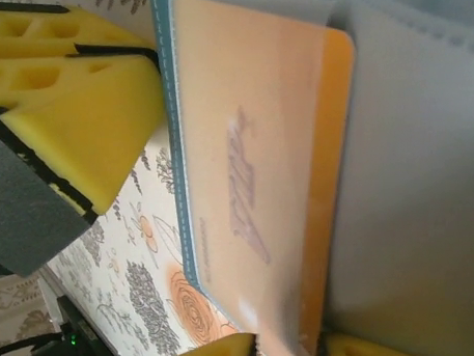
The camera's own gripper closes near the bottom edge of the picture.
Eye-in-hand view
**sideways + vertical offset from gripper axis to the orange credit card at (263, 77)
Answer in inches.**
0.2in to the left / 2.3in up

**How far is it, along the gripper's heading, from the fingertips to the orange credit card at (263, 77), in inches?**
0.4in

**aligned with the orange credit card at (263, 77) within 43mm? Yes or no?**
no

